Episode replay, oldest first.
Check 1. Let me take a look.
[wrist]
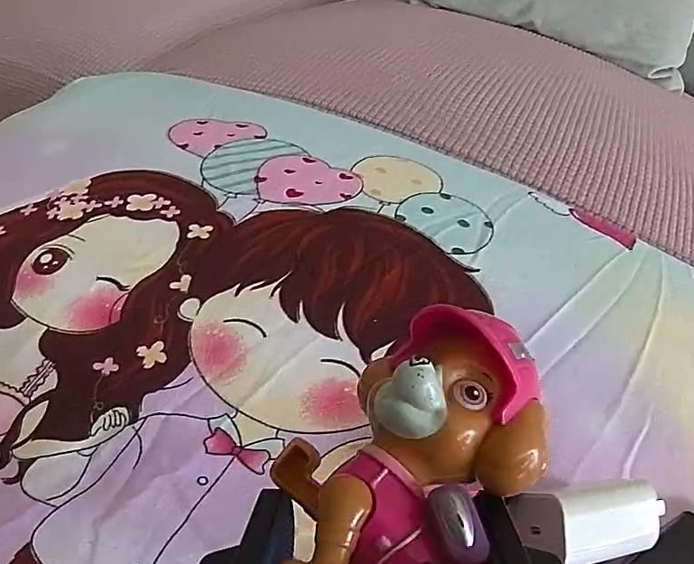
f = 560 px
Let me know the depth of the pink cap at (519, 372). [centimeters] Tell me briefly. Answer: Approximately 10.9 centimetres.
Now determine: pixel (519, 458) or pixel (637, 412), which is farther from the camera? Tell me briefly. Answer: Farther: pixel (637, 412)
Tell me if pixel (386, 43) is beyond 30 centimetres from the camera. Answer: yes
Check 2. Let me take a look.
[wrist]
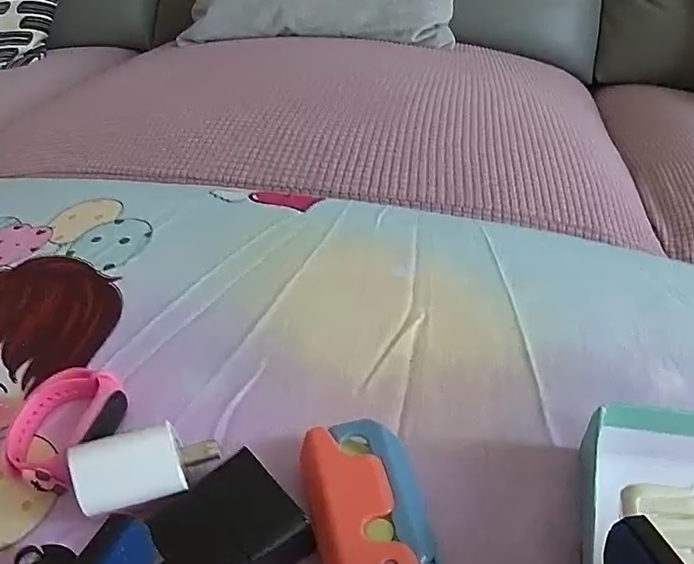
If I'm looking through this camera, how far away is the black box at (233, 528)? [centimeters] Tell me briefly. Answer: About 17.3 centimetres.
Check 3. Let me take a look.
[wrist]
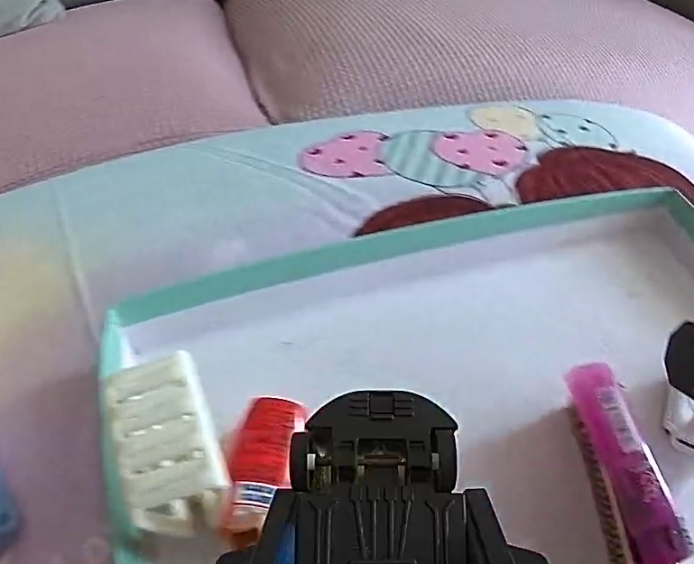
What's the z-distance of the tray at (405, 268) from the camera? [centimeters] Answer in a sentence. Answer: The tray at (405, 268) sits about 24.5 centimetres away.
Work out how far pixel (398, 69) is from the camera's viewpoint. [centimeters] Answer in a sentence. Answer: It's 46.5 centimetres away.
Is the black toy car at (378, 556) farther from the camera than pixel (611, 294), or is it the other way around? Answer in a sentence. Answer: I think pixel (611, 294).
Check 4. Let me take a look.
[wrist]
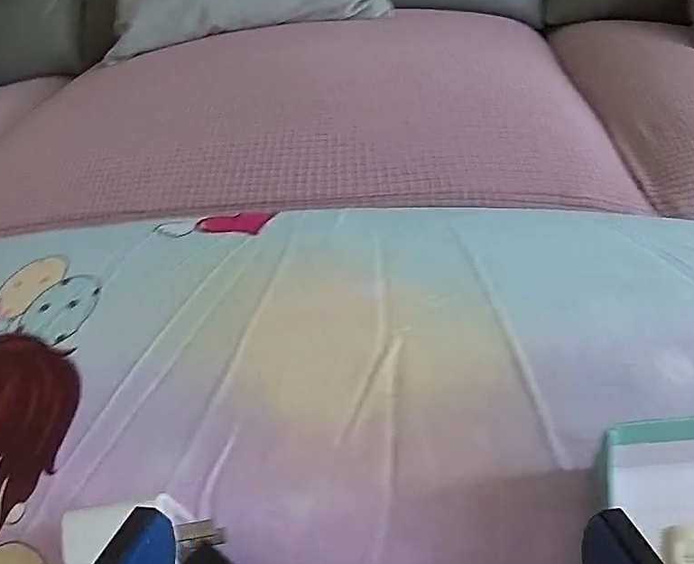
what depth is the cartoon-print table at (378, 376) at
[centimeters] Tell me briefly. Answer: Depth: 24.5 centimetres.
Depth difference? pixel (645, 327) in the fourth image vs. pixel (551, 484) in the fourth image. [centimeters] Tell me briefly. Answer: Something like 5.0 centimetres.
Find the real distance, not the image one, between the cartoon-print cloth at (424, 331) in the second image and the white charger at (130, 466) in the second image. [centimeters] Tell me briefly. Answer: Roughly 15.7 centimetres in a straight line.
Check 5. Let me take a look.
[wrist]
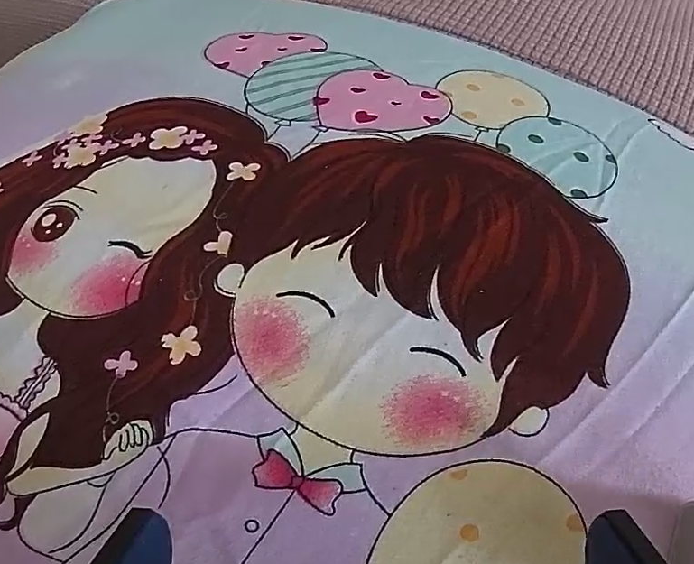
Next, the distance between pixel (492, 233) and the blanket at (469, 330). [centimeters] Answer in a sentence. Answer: It's about 4.5 centimetres.
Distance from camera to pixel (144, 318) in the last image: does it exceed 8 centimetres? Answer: yes
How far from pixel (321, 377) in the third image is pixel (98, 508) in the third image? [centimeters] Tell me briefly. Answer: About 10.1 centimetres apart.
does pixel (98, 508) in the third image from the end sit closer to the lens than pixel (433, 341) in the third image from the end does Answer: yes
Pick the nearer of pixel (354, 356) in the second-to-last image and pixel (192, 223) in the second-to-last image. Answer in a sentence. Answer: Pixel (354, 356) in the second-to-last image is closest.
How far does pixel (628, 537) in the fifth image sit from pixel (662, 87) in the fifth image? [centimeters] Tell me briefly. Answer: Just about 32.6 centimetres.
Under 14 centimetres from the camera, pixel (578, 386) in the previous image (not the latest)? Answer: no
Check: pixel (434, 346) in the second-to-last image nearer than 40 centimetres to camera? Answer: yes
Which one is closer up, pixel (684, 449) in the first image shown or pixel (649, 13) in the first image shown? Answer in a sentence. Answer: That's pixel (684, 449) in the first image shown.
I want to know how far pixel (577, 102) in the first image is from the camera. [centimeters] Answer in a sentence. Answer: The camera is 51.7 centimetres from pixel (577, 102) in the first image.
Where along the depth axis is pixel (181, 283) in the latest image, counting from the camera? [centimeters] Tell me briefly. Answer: 18.6 centimetres from the camera.
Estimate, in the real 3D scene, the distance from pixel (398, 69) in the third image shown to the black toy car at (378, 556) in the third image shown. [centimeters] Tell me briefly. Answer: roughly 44.4 centimetres
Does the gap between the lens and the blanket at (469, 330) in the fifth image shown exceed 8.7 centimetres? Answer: yes
